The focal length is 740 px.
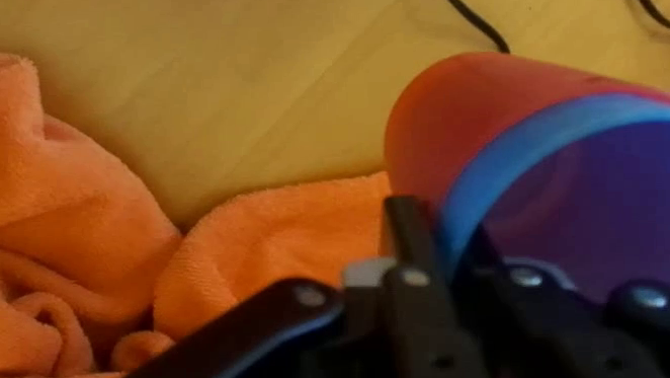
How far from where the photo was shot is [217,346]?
0.347 ft

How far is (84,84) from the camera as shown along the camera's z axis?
335mm

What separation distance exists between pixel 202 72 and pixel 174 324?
121mm

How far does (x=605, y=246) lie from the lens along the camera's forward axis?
0.650 feet

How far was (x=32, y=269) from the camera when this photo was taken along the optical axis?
0.346 metres

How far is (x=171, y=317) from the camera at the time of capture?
353 millimetres

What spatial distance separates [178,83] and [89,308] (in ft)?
0.387

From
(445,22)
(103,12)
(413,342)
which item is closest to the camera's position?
(413,342)

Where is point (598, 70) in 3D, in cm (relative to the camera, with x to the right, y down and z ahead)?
(14.3, -6.5, 41.4)

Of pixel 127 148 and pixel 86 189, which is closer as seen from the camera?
pixel 86 189

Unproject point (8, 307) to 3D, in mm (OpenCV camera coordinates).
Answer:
(-142, 52, 317)

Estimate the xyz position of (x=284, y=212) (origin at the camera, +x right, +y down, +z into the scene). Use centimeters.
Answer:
(-2.6, 1.2, 38.3)

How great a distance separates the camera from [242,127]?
1.210ft

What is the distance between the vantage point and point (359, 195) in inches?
15.27

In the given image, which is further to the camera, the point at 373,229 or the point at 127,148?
the point at 373,229

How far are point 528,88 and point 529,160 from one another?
0.086ft

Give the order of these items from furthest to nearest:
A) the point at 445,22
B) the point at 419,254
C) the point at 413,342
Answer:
the point at 445,22 → the point at 419,254 → the point at 413,342

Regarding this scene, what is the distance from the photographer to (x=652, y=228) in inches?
7.39

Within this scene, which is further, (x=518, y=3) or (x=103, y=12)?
(x=518, y=3)

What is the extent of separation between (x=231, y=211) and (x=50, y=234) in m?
0.088

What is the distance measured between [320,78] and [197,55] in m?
0.062

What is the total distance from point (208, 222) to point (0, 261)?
9.9 cm

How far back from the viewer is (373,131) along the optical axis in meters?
0.392
